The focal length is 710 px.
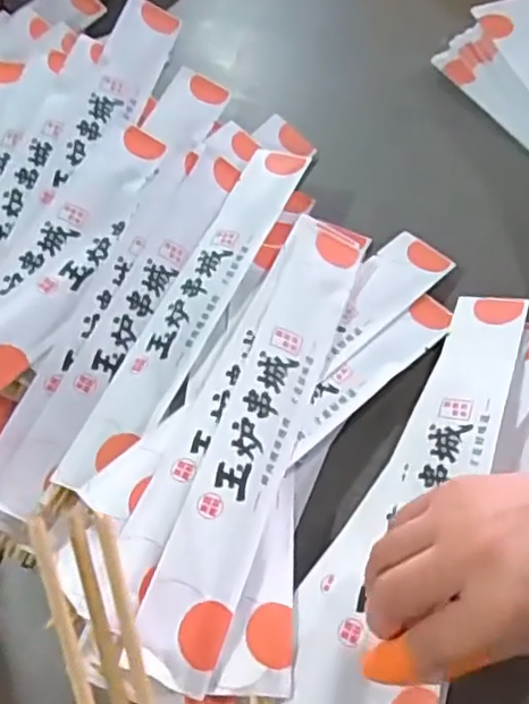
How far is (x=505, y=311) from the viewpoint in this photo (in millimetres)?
440

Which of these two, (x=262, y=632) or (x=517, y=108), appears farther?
(x=517, y=108)

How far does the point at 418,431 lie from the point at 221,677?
16.8cm

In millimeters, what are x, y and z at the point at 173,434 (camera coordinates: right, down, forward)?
(-50, 45, 392)

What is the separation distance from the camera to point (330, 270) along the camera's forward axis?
45.0cm

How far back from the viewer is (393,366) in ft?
1.417

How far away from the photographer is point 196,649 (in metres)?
0.340

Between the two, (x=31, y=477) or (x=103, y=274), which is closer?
(x=31, y=477)

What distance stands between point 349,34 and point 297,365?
1.477ft

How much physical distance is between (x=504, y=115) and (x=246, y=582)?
400 millimetres

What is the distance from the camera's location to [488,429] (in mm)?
391

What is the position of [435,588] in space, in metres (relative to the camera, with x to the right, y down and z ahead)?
(0.074, 0.102, 0.307)

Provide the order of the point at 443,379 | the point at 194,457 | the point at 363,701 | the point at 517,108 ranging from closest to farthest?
the point at 363,701 → the point at 194,457 → the point at 443,379 → the point at 517,108

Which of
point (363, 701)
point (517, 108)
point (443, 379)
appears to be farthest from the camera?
point (517, 108)

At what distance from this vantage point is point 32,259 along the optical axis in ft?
1.508

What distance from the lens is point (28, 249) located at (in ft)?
1.518

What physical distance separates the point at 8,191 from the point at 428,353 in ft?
0.976

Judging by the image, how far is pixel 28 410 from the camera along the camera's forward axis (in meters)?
0.421

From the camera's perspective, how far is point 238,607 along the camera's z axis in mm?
358

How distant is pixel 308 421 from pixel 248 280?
0.383 ft

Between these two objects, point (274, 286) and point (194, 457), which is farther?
point (274, 286)

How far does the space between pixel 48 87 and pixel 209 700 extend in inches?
16.30

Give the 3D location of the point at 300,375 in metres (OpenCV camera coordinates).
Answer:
(0.021, 0.014, 0.413)
